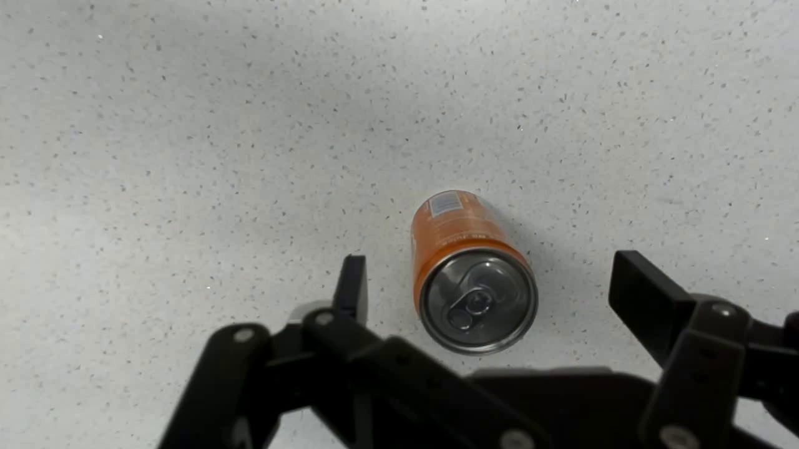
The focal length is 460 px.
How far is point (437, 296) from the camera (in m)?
0.207
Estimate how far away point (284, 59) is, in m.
0.274
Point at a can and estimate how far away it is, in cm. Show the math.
Pixel: (475, 292)
Edges: (415, 307), (511, 244)
Span in pixels = √((511 - 415)² + (307 - 244)²) = 115 px
True span ≈ 5.2 cm
Distance from the camera = focal length × true span / span in pixels = 460 × 5.2 / 115 = 20.8 cm
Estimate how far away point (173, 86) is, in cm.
27.9
